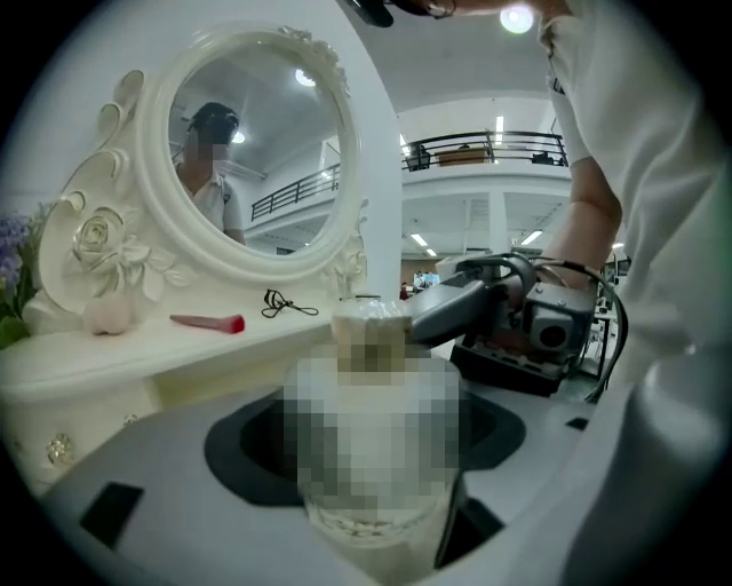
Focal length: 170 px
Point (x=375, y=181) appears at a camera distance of 0.58 m.
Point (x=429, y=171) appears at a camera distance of 2.41 m.
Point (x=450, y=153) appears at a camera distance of 2.45 m.
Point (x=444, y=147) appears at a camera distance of 2.48 m.
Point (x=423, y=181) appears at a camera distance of 2.50 m.
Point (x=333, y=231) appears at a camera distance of 0.41 m.
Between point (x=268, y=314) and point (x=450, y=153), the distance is 3.77 m.
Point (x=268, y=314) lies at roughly 0.22 m from the camera.
